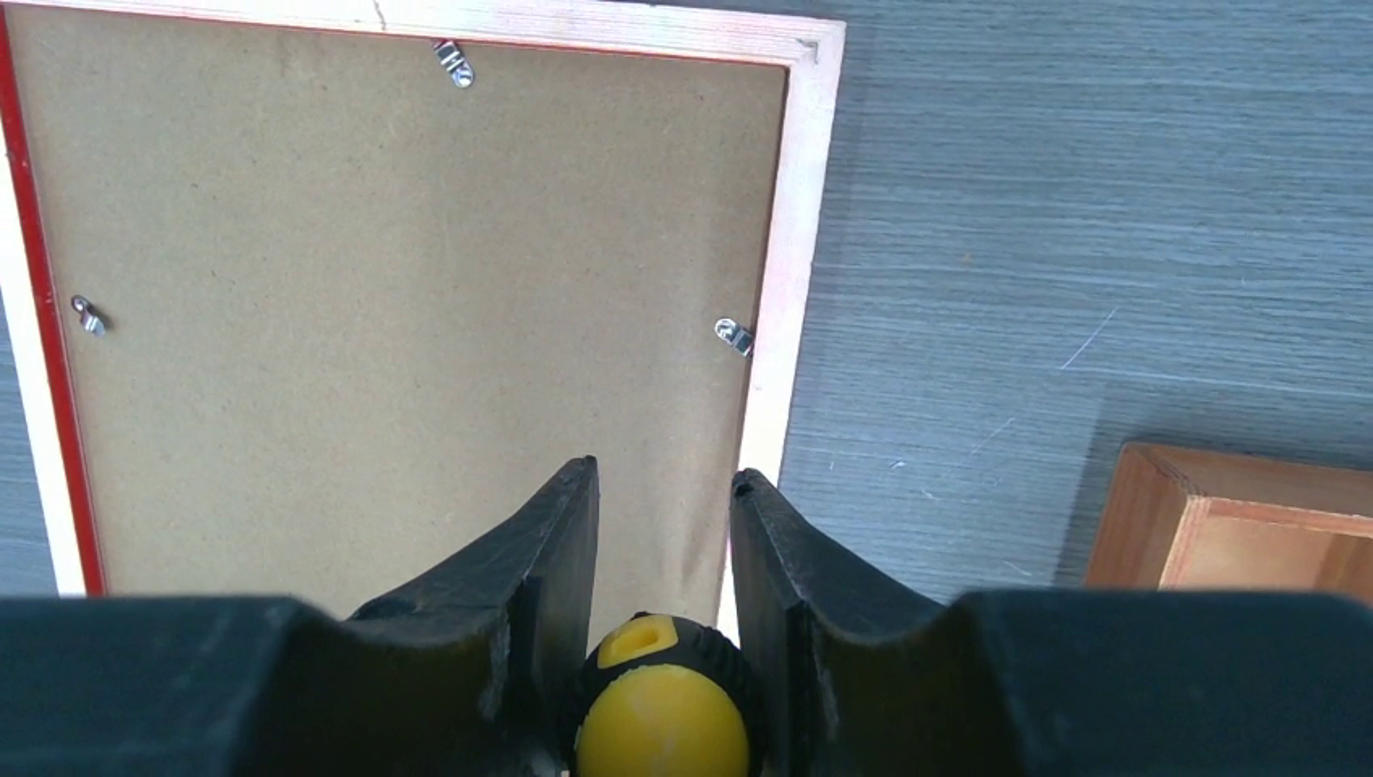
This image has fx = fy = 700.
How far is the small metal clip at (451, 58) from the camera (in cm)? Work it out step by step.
Physical span ≈ 1.8 cm
Opposite edges: (440, 40), (469, 85)
Span in pixels = sqrt((469 - 440)^2 + (85 - 40)^2) = 54 px
Distance = focal length * physical span / span in pixels = 700 * 1.8 / 54 = 23.3 cm
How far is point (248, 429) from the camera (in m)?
0.311
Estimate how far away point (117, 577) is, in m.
0.352
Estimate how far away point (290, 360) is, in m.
0.296
